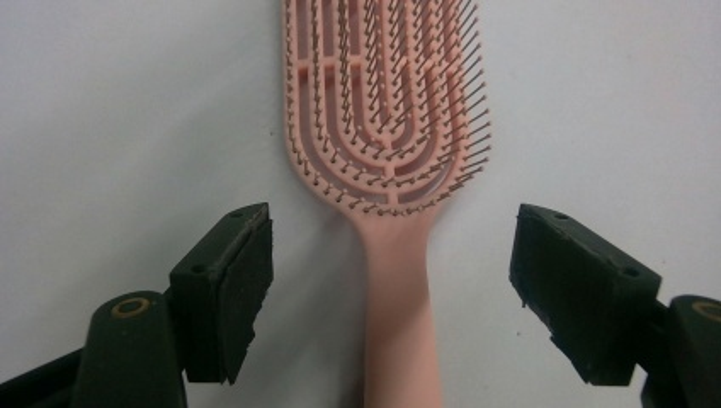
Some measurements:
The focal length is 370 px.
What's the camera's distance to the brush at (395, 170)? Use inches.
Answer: 5
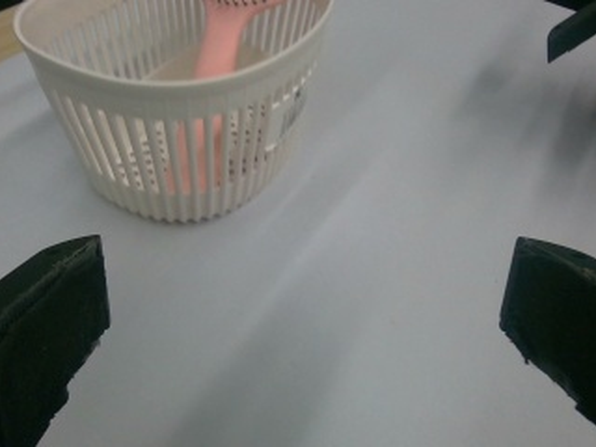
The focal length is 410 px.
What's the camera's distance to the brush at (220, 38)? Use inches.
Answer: 8
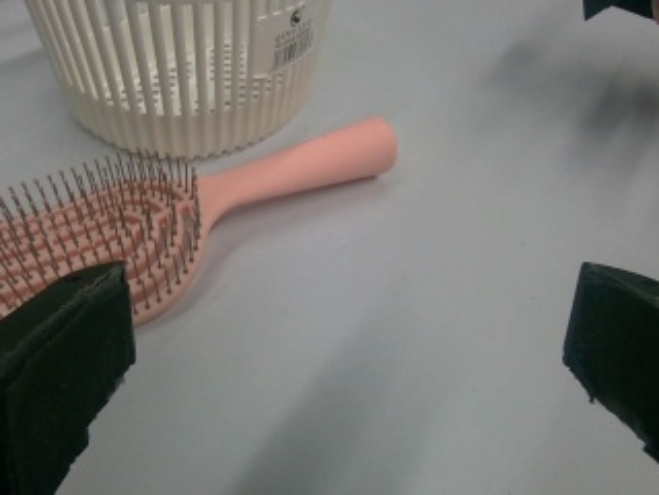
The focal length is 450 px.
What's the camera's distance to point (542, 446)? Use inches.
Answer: 7
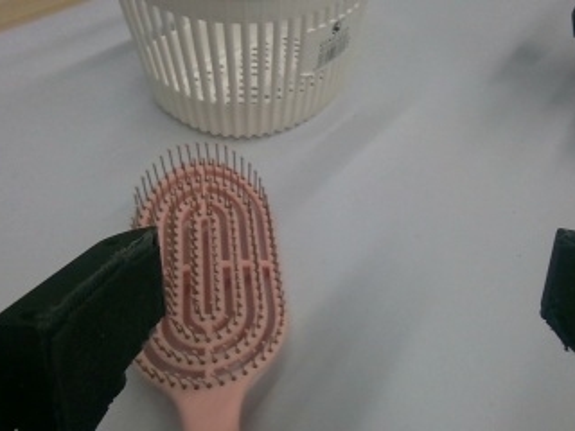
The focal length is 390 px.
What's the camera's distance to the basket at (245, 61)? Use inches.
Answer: 8
